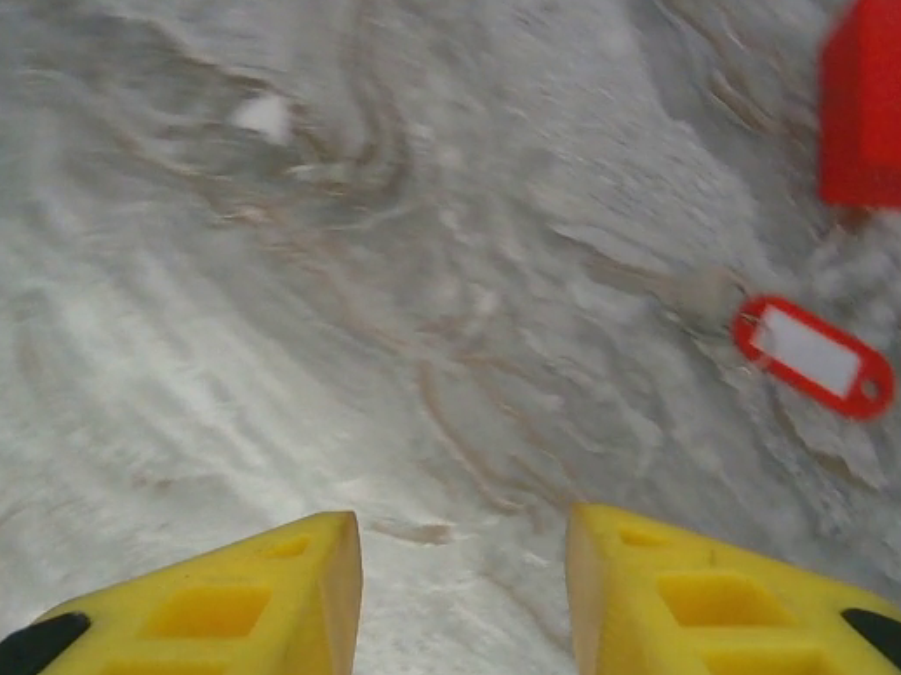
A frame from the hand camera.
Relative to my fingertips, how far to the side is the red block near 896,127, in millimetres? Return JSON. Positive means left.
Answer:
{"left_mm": -123}
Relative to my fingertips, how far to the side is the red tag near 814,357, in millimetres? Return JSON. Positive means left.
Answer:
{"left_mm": -105}
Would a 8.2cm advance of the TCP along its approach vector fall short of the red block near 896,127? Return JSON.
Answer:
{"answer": true}
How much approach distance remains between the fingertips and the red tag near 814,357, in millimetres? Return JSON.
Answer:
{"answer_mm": 101}
